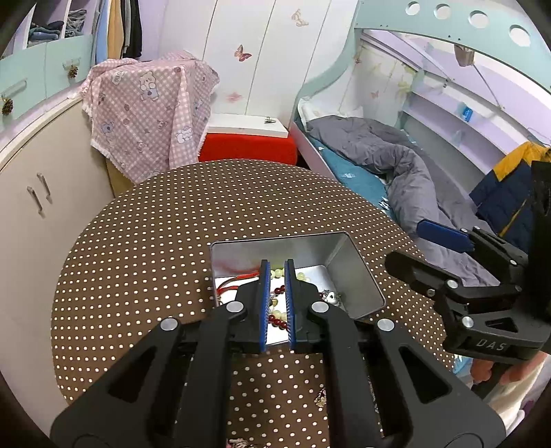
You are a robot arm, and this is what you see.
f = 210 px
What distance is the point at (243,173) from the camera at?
36.6 centimetres.
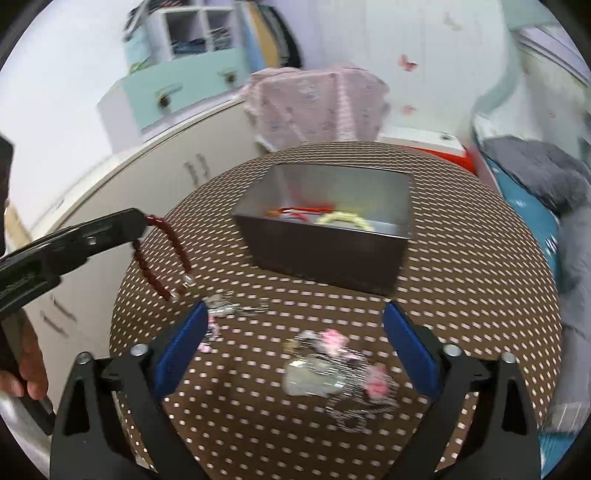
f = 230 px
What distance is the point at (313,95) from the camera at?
84.4 centimetres.
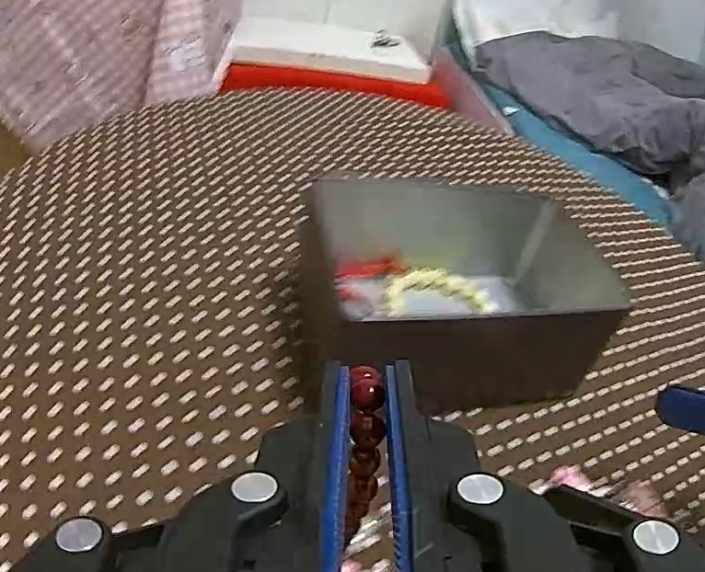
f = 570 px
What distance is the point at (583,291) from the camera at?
27.6 centimetres.
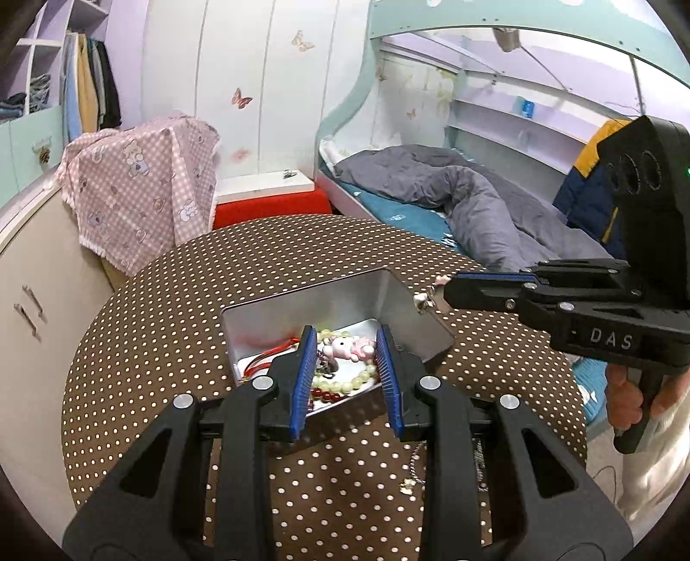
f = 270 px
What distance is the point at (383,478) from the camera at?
14.1 centimetres.
